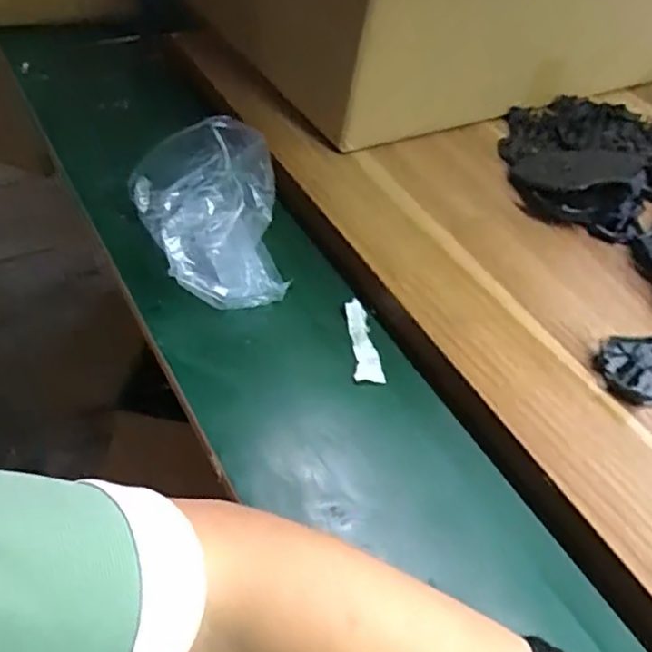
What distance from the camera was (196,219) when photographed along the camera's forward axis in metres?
0.51

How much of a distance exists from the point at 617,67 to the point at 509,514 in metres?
0.60

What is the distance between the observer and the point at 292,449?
1.454 feet

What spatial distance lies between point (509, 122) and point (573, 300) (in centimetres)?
27.6

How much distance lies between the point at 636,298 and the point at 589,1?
331 mm

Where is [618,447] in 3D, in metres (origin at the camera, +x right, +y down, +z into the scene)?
(0.199, 0.084, 0.453)

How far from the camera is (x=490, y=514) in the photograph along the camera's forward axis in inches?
16.75

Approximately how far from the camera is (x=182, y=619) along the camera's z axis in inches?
9.46

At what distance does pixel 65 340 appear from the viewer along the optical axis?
50.71 inches

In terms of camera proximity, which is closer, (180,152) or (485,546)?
(485,546)

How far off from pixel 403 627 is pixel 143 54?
0.69 m

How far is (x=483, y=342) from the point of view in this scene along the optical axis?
50.1cm

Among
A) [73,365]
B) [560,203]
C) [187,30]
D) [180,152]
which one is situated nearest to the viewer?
[180,152]

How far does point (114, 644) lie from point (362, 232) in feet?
1.32

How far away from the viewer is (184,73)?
2.478 feet

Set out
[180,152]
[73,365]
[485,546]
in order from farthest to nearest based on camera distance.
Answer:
[73,365] > [180,152] > [485,546]

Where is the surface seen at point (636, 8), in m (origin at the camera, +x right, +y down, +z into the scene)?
(0.327, -0.333, 0.744)

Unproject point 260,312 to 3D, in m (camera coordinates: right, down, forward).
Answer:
(-0.054, -0.010, 0.532)

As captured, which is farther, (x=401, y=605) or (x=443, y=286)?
(x=443, y=286)

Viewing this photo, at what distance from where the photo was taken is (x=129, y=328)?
1.26 metres

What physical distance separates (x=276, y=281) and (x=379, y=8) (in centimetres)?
25.2

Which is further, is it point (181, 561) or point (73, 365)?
point (73, 365)

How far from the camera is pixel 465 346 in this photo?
0.51m
